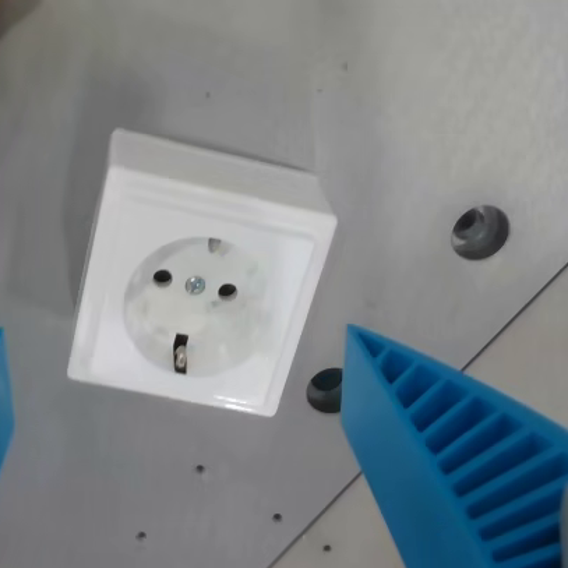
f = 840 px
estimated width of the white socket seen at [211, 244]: 6.1cm
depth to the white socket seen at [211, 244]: 22.3cm
